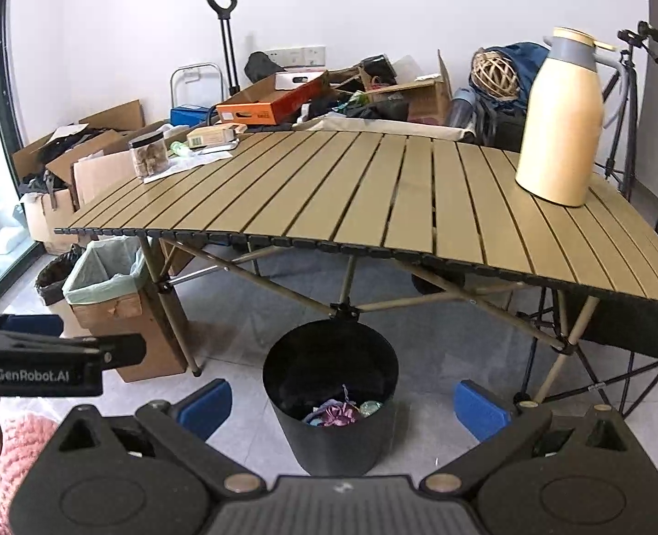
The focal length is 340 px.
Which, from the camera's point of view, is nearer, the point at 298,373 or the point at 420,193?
the point at 420,193

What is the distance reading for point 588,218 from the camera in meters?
0.455

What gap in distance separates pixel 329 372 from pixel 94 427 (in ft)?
2.080

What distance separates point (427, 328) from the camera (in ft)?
3.093

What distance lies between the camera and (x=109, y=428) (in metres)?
0.064

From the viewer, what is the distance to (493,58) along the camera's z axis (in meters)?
0.944

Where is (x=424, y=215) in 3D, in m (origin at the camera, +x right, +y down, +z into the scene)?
(0.128, -0.072, 0.447)

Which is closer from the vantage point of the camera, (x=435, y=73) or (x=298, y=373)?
(x=298, y=373)

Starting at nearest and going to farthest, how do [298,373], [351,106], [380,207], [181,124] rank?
[380,207] < [298,373] < [351,106] < [181,124]

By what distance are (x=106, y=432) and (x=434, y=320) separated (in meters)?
0.980

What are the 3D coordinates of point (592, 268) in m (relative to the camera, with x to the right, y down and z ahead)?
(0.335, -0.008, 0.342)

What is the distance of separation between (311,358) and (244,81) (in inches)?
48.58

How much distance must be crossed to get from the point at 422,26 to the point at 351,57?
1.023ft

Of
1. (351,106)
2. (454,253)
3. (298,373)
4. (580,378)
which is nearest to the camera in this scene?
(454,253)

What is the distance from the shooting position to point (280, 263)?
124.2cm

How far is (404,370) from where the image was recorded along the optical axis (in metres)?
0.828

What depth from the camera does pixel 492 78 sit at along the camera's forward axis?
3.188ft

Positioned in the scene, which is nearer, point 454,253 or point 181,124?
point 454,253

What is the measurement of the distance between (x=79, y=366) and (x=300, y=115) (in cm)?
102.0

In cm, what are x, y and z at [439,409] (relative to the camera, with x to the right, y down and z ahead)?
(26.0, 33.1, 72.6)

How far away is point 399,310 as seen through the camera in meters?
1.008

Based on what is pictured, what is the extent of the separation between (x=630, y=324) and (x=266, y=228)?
77.7cm

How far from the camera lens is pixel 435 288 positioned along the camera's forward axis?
39.90 inches
